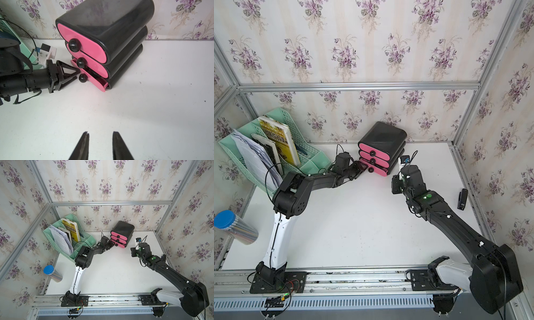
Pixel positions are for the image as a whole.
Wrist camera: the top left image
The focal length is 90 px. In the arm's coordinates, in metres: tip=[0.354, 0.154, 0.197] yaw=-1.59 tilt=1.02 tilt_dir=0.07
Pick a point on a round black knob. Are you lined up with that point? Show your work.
Round black knob: at (82, 78)
Spot straight below the gripper: (108, 142)
Error right in the image ≈ -0.078 m
Error up in the image ≈ 0.179 m
Image right, in the arm's axes = (cos(yaw), sin(yaw)) = (cos(-1.59), sin(-1.59)) = (-0.019, -1.000)
Image up, in the arm's axes = (-sin(yaw), cos(yaw)) = (1.000, -0.019)
Move = error right · image right + error up · image up = -0.078 · (-0.019, -1.000) + 0.179 · (1.000, -0.019) = (0.180, 0.075) m
Goal = tip + move = (0.354, 0.154) + (0.180, 0.075) = (0.534, 0.229) m
Distance to move = √(0.180² + 0.075²) = 0.195 m
Lined up (within 0.02 m)? 0.195 ≥ 0.02, so no
